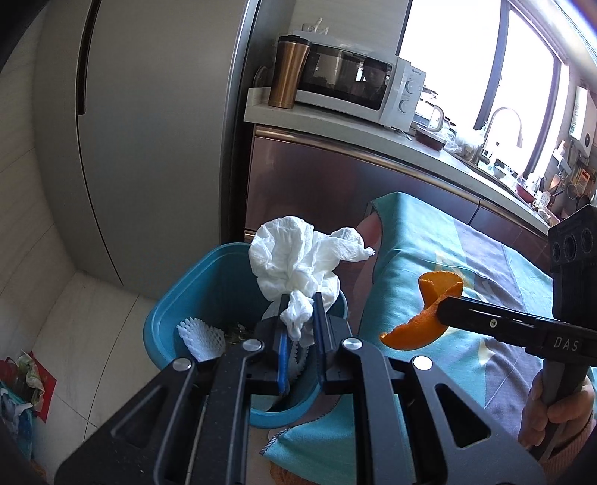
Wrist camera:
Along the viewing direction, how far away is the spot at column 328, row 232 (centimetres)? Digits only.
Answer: 67.9
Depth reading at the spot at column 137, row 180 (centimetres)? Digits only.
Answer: 48.5
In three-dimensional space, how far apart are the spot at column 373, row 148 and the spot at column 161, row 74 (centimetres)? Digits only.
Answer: 52.9
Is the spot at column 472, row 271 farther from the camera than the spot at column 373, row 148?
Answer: no
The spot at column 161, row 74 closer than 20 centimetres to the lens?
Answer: no
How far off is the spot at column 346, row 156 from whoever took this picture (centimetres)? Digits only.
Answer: 53.1
